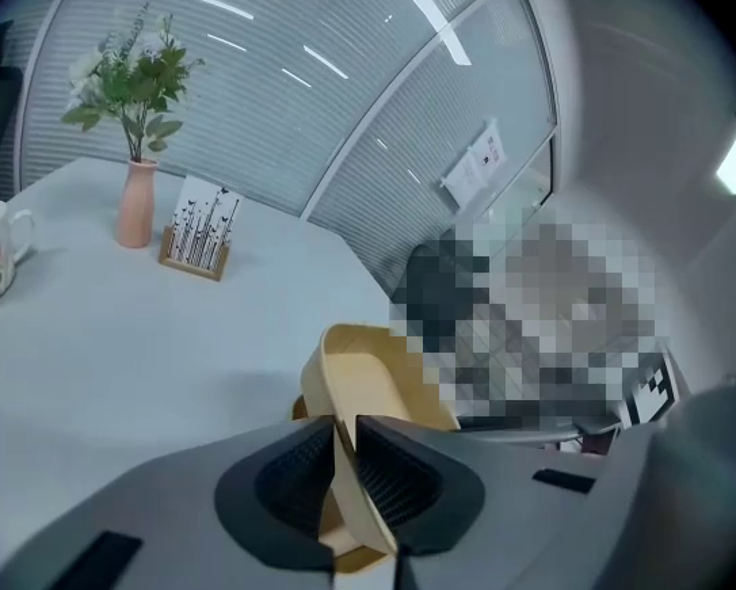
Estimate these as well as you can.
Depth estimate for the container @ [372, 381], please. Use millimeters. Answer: 174mm
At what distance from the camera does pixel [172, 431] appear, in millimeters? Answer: 108mm
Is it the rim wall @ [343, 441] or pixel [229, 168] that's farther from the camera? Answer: pixel [229, 168]
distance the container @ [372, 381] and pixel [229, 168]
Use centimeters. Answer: 74.8cm
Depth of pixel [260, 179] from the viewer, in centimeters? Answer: 60.4cm
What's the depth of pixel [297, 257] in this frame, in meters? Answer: 0.501m
